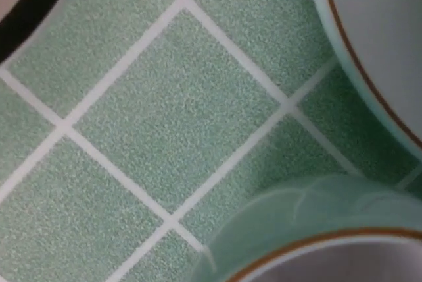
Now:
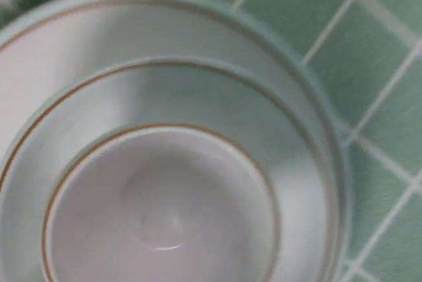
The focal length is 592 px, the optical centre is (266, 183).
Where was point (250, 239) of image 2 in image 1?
out of view
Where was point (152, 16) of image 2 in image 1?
out of view
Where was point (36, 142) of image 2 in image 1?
out of view
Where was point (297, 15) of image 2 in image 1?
out of view
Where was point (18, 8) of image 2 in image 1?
out of view
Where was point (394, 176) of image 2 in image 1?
out of view
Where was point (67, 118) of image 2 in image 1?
out of view
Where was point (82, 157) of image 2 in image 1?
out of view
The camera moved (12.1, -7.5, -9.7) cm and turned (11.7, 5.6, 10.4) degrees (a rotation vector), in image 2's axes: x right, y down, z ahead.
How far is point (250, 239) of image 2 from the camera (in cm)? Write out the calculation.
Same point in image 1: out of view, so can't triangulate
Depth ≈ 26.9 cm
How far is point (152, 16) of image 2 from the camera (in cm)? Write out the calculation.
Same point in image 1: out of view, so can't triangulate
Depth ≈ 23.4 cm
